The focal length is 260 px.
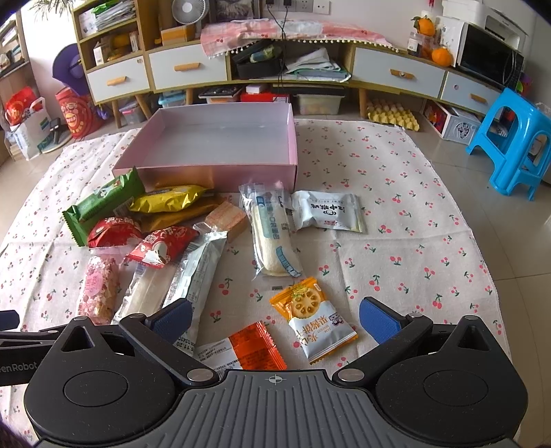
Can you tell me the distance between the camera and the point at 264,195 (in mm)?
285

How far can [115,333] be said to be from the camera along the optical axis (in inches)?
2.93

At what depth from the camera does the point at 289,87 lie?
1008mm

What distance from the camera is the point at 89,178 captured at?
360 mm

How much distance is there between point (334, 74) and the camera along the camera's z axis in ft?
3.037

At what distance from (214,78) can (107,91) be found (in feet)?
1.925

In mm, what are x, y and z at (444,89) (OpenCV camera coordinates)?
(821, -727, 900)

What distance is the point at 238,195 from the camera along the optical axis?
1.049 ft

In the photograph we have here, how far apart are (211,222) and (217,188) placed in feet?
0.217

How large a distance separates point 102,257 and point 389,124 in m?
1.303

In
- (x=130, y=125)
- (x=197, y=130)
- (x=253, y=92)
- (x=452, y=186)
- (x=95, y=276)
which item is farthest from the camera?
(x=130, y=125)

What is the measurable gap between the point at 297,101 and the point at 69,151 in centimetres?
100.6

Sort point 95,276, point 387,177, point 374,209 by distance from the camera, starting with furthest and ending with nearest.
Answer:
point 387,177
point 374,209
point 95,276

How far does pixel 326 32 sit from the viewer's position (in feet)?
2.674

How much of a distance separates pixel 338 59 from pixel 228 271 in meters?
1.213

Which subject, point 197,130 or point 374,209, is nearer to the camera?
point 374,209

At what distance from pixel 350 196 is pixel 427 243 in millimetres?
115

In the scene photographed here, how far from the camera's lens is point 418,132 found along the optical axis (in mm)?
1103

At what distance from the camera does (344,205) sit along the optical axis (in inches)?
11.84

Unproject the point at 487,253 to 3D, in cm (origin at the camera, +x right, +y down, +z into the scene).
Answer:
(73.2, 5.3, 66.8)

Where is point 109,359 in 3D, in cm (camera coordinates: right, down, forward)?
(-4.6, 3.4, 5.4)

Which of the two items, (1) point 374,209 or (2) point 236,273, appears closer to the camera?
(2) point 236,273

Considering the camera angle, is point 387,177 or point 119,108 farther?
point 119,108
